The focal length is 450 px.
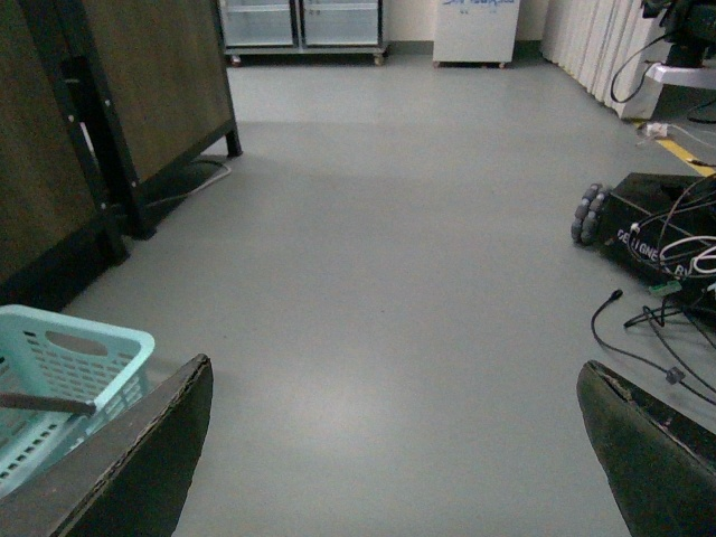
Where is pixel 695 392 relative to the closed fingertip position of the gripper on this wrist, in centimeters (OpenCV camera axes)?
(56.5, 17.9, 65.0)

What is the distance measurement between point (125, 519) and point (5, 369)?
815 mm

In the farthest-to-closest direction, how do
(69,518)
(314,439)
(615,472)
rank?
1. (314,439)
2. (615,472)
3. (69,518)

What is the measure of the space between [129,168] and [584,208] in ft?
3.89

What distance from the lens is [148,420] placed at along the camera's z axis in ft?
0.25

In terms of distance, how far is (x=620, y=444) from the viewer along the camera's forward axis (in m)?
0.09

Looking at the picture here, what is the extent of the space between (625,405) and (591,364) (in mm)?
15

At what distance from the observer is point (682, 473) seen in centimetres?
7.1

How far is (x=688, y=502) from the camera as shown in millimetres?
71

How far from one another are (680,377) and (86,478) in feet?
3.01

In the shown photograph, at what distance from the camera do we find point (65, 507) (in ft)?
0.19

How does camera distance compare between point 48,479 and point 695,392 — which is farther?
point 695,392

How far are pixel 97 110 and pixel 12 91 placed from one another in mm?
220

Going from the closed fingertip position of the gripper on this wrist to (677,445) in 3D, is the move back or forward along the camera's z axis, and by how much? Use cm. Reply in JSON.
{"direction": "back", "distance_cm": 2.8}

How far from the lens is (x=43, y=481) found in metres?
0.06

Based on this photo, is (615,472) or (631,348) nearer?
(615,472)

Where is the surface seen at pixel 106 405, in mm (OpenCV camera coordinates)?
(-316, 166, 555)

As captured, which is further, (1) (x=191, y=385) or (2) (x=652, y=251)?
(2) (x=652, y=251)

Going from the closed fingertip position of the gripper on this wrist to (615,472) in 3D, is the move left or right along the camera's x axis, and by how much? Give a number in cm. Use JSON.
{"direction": "right", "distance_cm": 4.3}

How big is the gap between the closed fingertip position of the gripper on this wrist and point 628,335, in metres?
0.95

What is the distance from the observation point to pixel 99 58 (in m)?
1.03

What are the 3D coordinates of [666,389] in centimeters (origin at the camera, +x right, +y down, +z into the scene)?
(53.7, 20.3, 77.0)

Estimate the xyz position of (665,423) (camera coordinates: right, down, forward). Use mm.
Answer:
(53, 26, 76)

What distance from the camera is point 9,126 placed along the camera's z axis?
2.739 ft

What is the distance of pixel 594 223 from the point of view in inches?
43.87

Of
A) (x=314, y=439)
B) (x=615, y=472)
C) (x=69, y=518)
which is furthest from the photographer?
(x=314, y=439)

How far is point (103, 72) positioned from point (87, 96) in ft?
0.23
